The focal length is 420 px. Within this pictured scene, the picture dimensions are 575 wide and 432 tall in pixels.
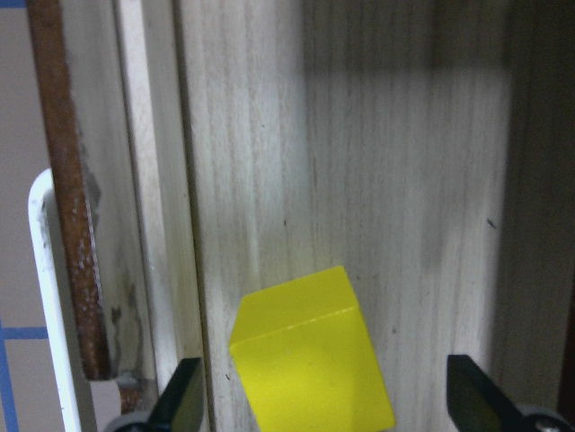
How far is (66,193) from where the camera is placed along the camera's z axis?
4.57 inches

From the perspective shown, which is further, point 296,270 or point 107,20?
point 296,270

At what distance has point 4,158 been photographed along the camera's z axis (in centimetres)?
30.3

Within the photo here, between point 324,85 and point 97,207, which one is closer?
point 97,207

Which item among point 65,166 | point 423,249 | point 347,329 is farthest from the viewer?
point 423,249

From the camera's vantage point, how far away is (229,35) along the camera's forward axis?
0.566ft

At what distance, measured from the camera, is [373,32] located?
173 millimetres

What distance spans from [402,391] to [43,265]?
17.1 cm

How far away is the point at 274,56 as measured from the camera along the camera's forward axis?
6.88 inches

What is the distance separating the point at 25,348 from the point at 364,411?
30.0 cm

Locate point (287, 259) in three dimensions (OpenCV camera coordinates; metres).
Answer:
(-0.001, 0.019, 0.192)

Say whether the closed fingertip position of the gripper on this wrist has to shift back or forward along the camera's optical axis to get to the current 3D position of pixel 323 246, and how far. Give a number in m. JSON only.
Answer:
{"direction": "forward", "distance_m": 0.031}

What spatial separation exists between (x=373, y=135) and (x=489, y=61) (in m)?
0.057

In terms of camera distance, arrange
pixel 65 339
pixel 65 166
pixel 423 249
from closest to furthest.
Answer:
pixel 65 166, pixel 65 339, pixel 423 249

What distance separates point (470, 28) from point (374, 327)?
138 millimetres

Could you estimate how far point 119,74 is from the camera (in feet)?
0.446

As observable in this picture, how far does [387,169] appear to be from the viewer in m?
0.184

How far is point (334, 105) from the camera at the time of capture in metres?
0.179

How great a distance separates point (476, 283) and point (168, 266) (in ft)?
0.454

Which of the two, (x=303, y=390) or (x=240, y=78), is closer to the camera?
(x=303, y=390)

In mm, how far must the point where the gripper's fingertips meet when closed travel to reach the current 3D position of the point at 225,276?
61

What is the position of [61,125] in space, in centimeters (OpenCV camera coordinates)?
(-6.1, -2.5, 11.2)

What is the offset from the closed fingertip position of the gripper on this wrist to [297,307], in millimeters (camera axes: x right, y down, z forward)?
(-9, -23, 1)

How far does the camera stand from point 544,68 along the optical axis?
17.6cm

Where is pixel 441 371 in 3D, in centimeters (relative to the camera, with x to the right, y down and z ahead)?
(7.4, 7.5, 20.3)

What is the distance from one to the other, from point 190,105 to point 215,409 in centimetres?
14.5

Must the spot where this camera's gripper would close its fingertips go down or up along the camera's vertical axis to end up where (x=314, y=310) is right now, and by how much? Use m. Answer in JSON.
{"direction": "up", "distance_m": 0.023}
